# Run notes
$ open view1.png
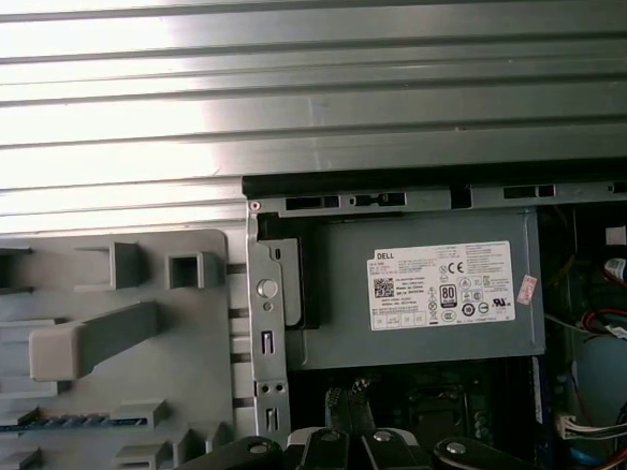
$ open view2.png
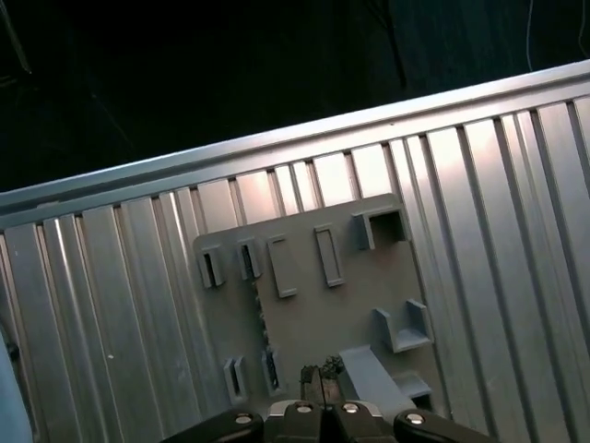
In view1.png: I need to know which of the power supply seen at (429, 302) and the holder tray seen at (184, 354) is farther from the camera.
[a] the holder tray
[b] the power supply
[a] the holder tray

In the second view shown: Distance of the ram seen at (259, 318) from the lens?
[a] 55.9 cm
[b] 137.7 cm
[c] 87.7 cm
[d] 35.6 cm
[d] 35.6 cm

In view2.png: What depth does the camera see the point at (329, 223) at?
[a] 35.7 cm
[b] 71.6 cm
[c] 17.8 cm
[a] 35.7 cm

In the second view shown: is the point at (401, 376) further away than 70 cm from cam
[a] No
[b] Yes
[a] No

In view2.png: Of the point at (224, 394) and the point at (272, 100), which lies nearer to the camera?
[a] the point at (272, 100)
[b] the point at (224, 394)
[b] the point at (224, 394)

